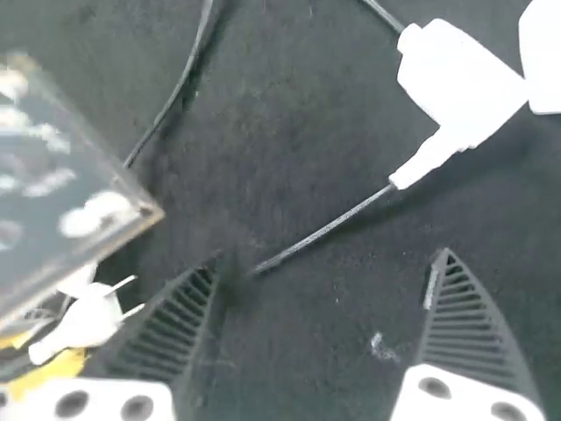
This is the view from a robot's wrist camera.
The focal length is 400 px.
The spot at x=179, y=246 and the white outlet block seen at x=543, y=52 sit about 0.18m from each other.
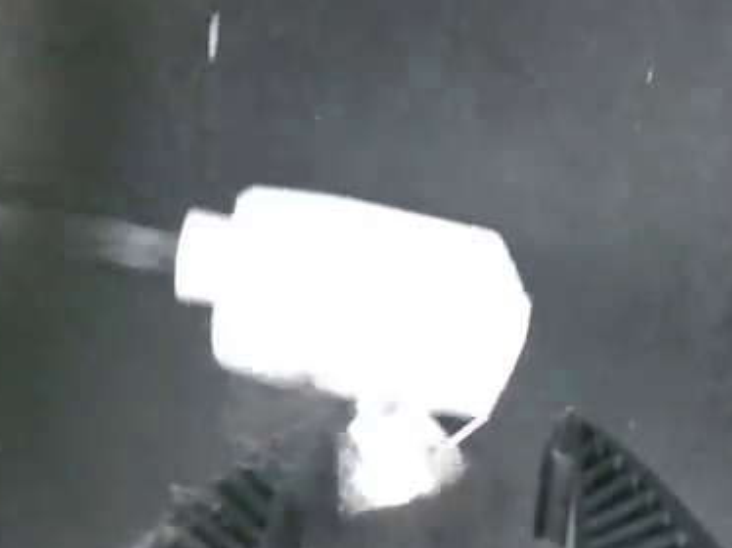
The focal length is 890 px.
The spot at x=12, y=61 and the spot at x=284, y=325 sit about 0.06m from each other.
